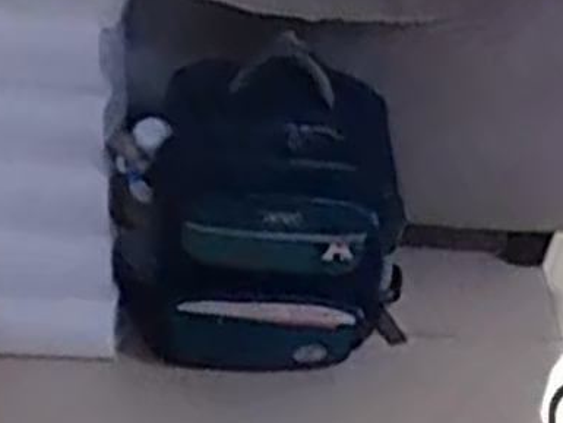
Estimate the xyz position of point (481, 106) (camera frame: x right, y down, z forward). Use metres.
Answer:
(0.265, -0.139, 1.497)

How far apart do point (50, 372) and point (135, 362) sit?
0.114 metres

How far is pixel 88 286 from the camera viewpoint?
4.945 ft

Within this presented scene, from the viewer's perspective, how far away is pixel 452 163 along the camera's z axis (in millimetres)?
1522

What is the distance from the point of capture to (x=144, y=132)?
1338 millimetres

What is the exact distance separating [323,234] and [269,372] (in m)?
0.336

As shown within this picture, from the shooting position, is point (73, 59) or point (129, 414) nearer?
point (73, 59)

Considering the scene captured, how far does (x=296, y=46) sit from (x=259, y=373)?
1.575 feet

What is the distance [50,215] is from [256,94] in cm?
33.7

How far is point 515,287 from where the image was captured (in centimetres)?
165.4

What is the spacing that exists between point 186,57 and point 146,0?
0.086 m

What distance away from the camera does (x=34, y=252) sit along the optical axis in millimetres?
1480

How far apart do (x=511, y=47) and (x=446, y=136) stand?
143mm

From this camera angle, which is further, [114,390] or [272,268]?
[114,390]

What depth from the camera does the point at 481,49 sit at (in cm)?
145.4

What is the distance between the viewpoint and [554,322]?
1659 mm

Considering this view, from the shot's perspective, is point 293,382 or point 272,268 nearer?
point 272,268

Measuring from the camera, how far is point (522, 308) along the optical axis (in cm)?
164.5

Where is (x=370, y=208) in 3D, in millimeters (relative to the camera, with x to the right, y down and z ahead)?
(105, -4, 1338)

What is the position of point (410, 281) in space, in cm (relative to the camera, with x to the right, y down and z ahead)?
(18.2, 9.9, 160.2)

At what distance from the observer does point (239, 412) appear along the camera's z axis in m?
1.535
